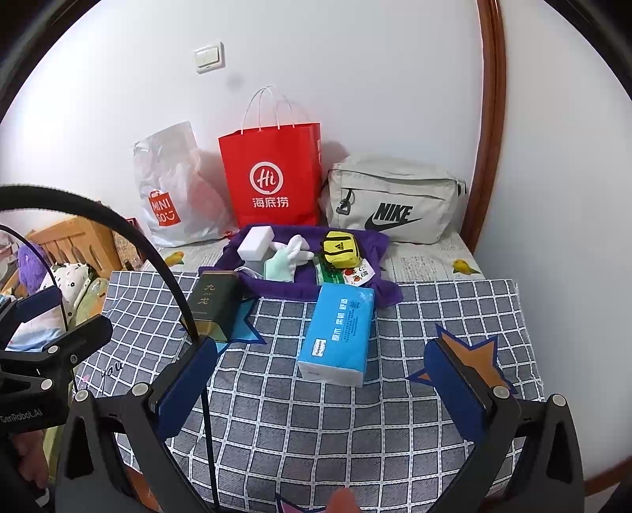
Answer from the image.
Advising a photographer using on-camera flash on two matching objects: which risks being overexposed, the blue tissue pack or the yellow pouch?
the blue tissue pack
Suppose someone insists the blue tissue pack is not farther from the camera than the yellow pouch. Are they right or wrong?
right
